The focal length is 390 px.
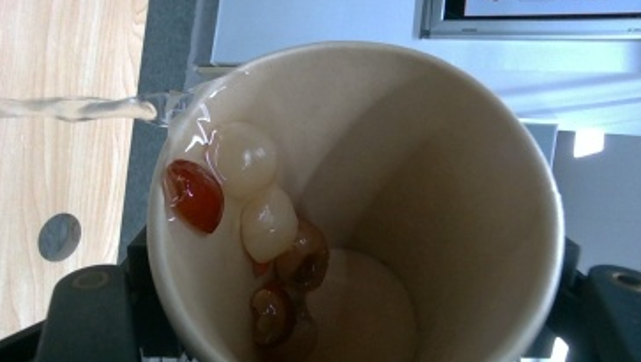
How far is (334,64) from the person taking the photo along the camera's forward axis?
9.4 cm

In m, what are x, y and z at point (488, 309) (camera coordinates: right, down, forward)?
(0.034, 0.026, 0.080)

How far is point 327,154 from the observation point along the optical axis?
0.12 metres

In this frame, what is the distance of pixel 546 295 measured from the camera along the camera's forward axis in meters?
0.07

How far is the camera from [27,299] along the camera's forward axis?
34.6cm

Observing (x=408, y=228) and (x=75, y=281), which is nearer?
(x=75, y=281)

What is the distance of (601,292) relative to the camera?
0.209 feet

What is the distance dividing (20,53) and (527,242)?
0.40 metres

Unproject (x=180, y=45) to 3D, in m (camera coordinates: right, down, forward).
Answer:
(-0.548, -0.533, 1.469)

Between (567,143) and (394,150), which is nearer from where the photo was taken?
(394,150)

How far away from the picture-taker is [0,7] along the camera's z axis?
0.30 m

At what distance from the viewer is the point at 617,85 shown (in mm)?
1344

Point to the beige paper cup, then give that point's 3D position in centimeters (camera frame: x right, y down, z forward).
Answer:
(422, 232), at (3.3, 1.7, 12.6)

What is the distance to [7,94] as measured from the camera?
30.8cm

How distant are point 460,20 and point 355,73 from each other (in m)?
1.44

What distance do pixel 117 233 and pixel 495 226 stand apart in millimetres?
464

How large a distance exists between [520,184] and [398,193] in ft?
0.17

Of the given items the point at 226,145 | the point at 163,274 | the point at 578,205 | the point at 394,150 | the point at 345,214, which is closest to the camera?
the point at 163,274
